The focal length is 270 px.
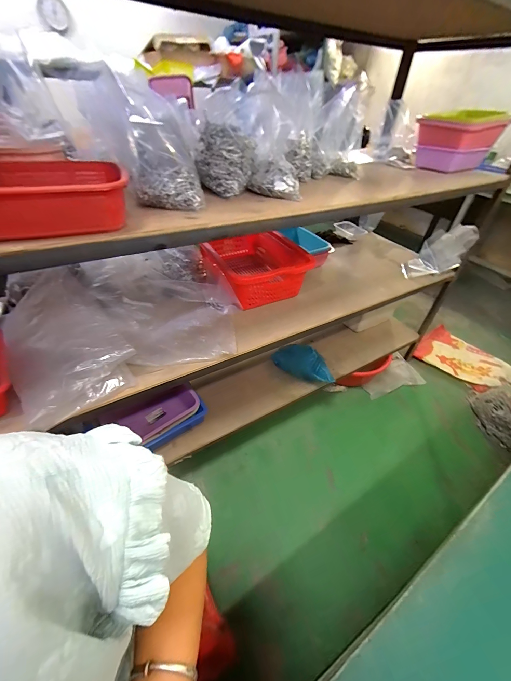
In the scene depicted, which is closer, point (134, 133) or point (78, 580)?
point (78, 580)

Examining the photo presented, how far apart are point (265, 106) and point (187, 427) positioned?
0.95 m

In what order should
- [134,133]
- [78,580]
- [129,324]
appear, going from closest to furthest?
[78,580] < [134,133] < [129,324]

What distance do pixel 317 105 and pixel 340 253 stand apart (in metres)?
0.63

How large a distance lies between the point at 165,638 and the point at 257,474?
911 mm

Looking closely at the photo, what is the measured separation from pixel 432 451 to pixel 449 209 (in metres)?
1.80

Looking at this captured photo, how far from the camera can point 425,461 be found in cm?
120.7

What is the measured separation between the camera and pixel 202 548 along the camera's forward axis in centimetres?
28.6

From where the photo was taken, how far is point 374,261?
1.24 m

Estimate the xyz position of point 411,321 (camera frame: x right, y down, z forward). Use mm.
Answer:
(1175, -141, 2040)

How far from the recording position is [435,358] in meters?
1.59

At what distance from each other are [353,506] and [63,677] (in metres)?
1.10

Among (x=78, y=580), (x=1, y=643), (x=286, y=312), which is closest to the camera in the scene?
(x=1, y=643)

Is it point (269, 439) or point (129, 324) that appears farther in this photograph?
point (269, 439)

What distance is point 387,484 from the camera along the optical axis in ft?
3.60

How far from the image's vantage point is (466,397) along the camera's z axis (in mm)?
1438

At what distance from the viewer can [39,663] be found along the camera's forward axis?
0.13 m

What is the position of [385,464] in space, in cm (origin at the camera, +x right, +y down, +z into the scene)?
(56.1, 53.9, 116.4)

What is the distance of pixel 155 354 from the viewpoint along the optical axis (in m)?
0.76

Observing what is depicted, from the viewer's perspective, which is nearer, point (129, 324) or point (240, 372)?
point (129, 324)

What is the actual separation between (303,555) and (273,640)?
0.747 ft

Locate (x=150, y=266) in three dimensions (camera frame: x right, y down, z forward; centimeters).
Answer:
(-35.3, -24.7, 92.4)

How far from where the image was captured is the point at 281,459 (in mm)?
1156
